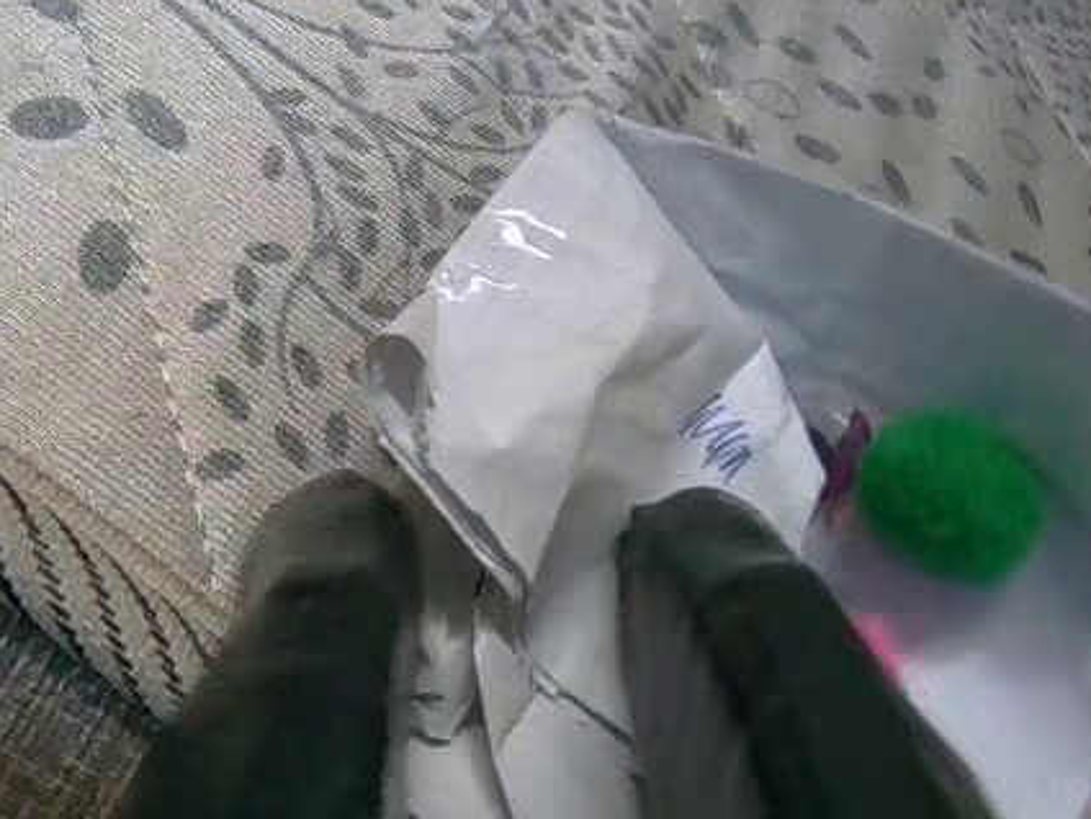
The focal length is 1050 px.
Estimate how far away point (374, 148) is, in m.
0.123
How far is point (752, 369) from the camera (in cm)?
12.4
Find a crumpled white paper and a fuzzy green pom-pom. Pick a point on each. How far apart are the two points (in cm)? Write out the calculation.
Crumpled white paper: at (636, 467), depth ≈ 11.4 cm
Fuzzy green pom-pom: at (950, 495), depth ≈ 10.4 cm
Offset in the image plane ≈ 3.0 cm
Depth offset = 11.4 − 10.4 = 1.0 cm
Distance = √(offset in the image plane² + depth offset²) = √(3.0² + 1.0²) = 3.2 cm
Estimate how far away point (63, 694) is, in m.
0.089
